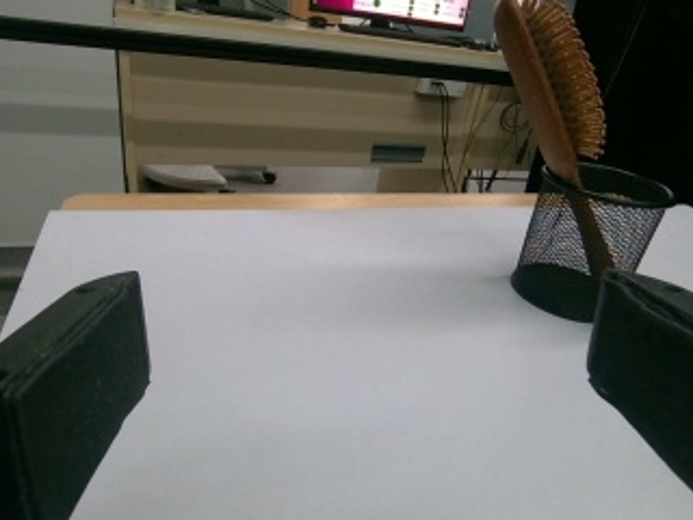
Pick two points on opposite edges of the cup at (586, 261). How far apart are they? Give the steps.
Actual span ≈ 12.8 cm
Edges: (570, 319), (613, 167)
Apparent span = √((613 - 570)² + (319 - 167)²) = 158 px
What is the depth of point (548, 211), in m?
0.34
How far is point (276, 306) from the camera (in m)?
0.32
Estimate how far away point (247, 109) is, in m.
1.44
